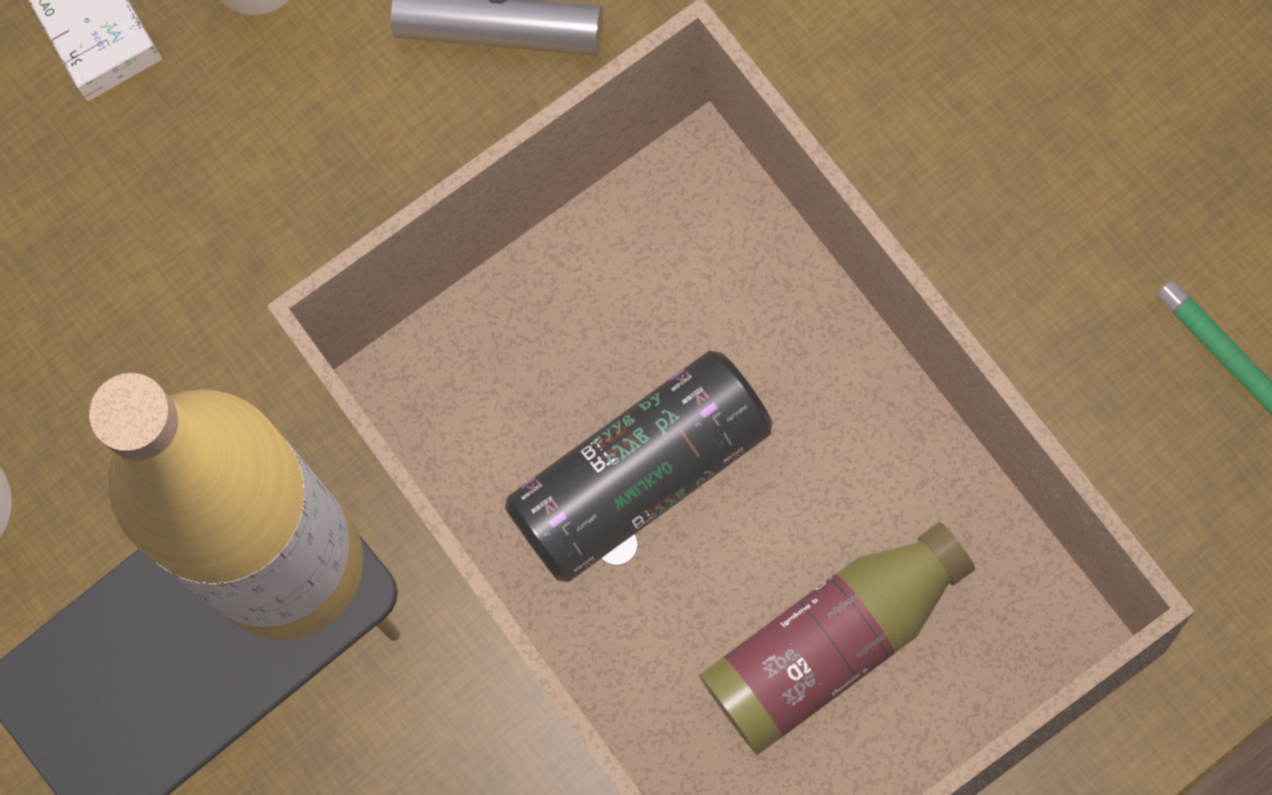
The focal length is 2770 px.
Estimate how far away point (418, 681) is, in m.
1.405
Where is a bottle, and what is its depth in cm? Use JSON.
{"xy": [834, 636], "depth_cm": 134.3}
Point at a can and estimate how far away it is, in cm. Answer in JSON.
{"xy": [639, 465], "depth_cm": 136.8}
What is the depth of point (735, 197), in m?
1.453
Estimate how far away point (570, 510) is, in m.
1.364
